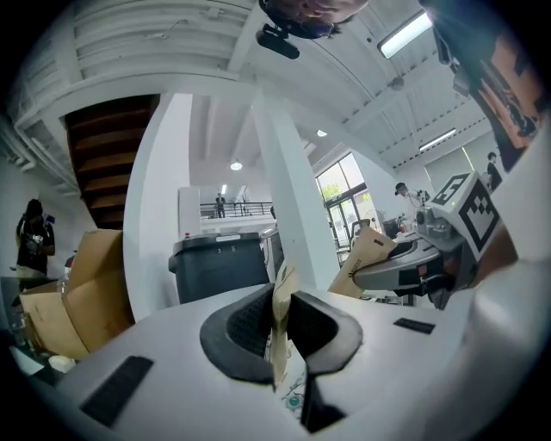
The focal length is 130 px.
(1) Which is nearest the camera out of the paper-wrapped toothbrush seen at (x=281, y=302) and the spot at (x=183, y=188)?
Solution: paper-wrapped toothbrush seen at (x=281, y=302)
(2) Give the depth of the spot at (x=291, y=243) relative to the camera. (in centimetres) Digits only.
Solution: 74.5
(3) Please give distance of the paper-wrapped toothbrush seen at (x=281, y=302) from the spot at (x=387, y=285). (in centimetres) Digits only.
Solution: 10.8
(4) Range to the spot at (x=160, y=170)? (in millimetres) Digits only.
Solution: 759
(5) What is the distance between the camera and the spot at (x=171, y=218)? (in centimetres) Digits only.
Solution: 109.1
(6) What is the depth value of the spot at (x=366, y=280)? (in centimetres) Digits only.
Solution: 11.5
